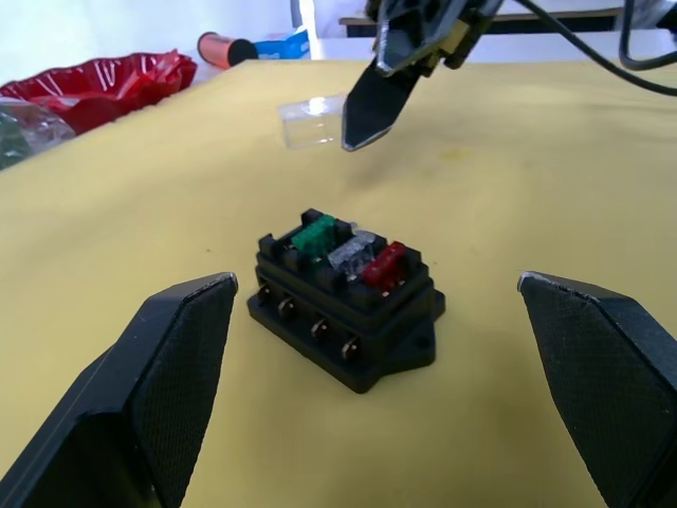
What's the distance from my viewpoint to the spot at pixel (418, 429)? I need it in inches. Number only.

4.9

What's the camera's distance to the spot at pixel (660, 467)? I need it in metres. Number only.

0.060

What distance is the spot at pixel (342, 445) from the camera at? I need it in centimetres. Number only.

12.4

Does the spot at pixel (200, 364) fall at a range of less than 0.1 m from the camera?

Yes.

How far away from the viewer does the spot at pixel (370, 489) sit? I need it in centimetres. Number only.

11.0

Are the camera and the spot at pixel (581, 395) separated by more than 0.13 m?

No.

